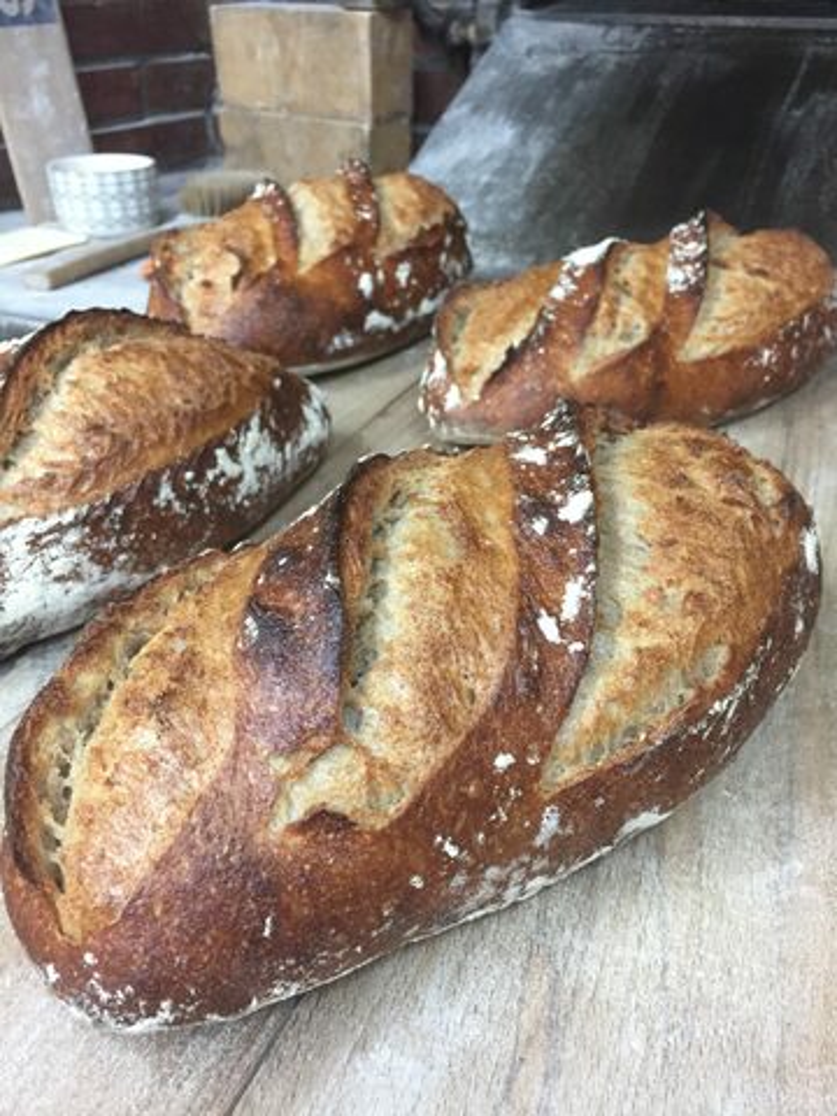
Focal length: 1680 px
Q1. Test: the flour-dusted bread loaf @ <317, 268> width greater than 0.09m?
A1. Yes.

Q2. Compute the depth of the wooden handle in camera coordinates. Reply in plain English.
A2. From where the picture was taken, the wooden handle is about 1.42m away.

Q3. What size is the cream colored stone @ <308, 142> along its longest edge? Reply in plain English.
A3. The longest visible dimension of the cream colored stone @ <308, 142> is 0.19m.

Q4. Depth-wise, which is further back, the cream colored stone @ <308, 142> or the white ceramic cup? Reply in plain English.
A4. Of the cream colored stone @ <308, 142> and the white ceramic cup, the one with the larger depth is the cream colored stone.

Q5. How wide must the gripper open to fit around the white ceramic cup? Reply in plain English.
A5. The white ceramic cup measures 0.09m across.

